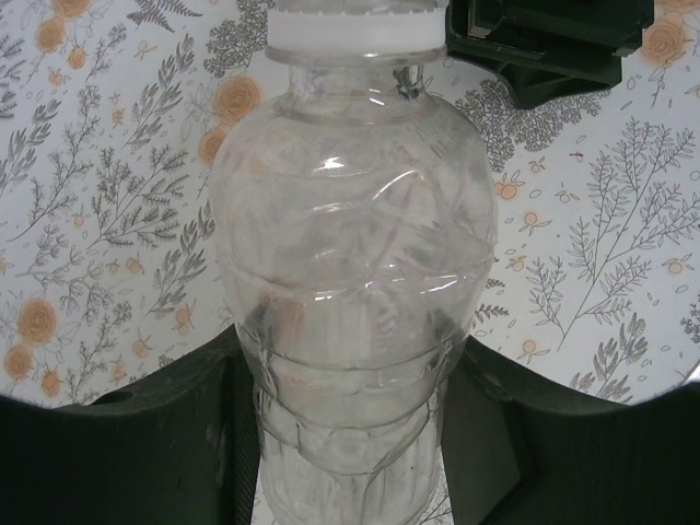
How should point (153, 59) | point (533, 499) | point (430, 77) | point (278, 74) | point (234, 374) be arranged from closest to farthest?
point (533, 499), point (234, 374), point (430, 77), point (278, 74), point (153, 59)

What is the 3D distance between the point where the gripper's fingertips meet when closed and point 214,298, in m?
0.22

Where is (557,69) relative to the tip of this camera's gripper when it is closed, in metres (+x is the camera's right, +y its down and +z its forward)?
(0.107, -0.118, 0.068)

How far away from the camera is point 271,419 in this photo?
10.3 centimetres

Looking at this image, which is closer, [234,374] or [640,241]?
[234,374]

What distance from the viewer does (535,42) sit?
8.18 inches

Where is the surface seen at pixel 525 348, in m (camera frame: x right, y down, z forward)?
(0.125, 0.059, 0.296)

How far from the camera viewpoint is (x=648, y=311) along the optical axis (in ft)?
0.93

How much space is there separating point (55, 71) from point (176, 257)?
21.1cm

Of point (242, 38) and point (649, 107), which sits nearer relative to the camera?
point (649, 107)

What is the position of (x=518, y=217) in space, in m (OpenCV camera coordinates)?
(0.122, -0.033, 0.301)

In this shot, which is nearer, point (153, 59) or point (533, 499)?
point (533, 499)

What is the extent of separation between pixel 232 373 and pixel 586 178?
0.937ft

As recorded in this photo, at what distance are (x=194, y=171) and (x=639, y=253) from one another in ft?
1.10

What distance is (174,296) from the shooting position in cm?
35.0

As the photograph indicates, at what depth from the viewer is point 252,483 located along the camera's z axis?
11.8cm

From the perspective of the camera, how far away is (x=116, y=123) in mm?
368

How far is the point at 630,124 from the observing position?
0.949 ft

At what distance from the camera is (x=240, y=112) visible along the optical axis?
34.6 centimetres

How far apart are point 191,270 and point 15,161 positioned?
205 mm

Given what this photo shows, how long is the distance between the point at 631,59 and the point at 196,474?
14.02 inches

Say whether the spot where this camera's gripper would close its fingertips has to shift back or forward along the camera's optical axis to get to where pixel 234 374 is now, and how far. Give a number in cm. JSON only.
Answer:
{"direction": "back", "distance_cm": 4.8}

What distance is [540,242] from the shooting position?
0.30 meters

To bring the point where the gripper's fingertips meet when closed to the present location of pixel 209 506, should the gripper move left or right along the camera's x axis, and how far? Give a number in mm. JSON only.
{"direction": "left", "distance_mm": 29}

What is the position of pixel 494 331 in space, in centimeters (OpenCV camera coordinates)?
(10.5, 4.8, 30.1)

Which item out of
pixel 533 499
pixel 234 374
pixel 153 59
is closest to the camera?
pixel 533 499

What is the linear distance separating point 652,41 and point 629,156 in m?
0.08
